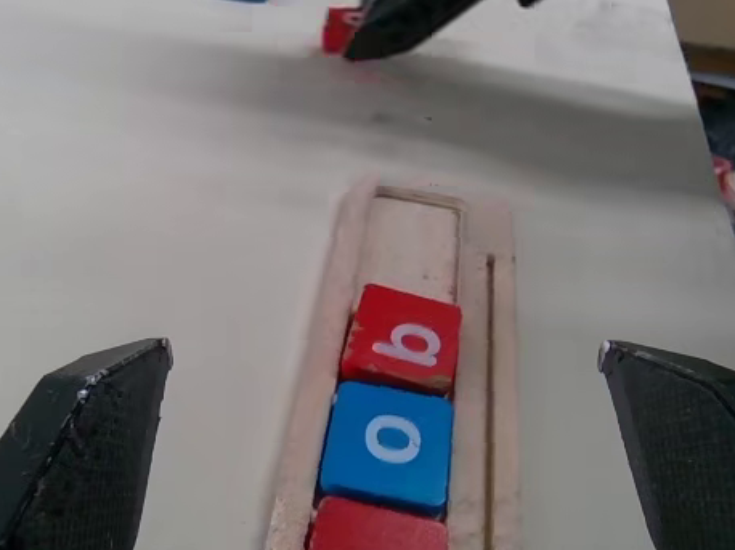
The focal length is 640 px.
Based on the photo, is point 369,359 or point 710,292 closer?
point 369,359

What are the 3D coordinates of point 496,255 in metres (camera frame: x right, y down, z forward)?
(0.043, -0.006, 0.218)

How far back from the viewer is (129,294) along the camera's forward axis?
18.8 cm

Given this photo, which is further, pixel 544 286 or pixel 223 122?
pixel 223 122

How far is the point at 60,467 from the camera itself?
63mm

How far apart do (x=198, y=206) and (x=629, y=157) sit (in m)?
0.18

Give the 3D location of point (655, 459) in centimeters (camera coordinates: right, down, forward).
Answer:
(4.1, 2.6, 8.9)

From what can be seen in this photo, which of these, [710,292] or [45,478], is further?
[710,292]

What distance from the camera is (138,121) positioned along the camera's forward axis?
249 millimetres

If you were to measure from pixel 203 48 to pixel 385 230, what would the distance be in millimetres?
142

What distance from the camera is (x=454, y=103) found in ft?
0.95

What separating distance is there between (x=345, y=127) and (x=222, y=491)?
0.17 metres

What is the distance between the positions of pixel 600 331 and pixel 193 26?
0.23m

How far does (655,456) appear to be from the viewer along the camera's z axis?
0.09m

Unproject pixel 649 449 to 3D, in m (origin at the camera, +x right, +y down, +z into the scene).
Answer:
(0.040, 0.025, 0.091)

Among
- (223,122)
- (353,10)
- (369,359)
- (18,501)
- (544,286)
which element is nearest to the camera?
(18,501)

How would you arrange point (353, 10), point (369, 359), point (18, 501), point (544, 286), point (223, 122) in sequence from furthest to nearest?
point (353, 10) > point (223, 122) > point (544, 286) > point (369, 359) > point (18, 501)

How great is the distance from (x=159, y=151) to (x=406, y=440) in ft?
0.49

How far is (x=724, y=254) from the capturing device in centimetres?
24.5

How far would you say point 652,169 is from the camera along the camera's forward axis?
0.28 metres

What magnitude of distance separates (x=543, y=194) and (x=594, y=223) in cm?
2.2

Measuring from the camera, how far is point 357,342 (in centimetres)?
17.7

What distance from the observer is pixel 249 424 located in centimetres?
16.4
